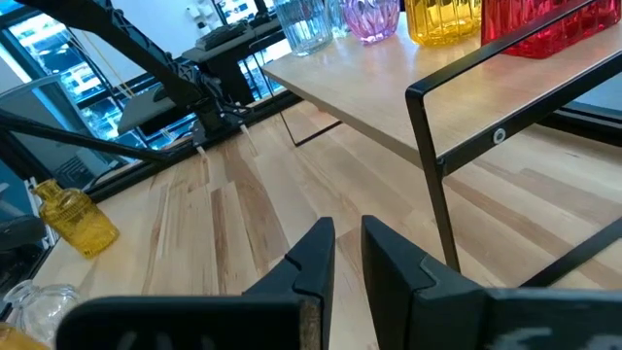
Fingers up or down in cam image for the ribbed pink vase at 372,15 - Up.
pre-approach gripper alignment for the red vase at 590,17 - Right 143 mm; up 77 mm.
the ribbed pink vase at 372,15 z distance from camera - 334 mm.
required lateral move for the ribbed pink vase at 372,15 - Right.
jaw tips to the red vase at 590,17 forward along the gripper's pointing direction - 100 mm.
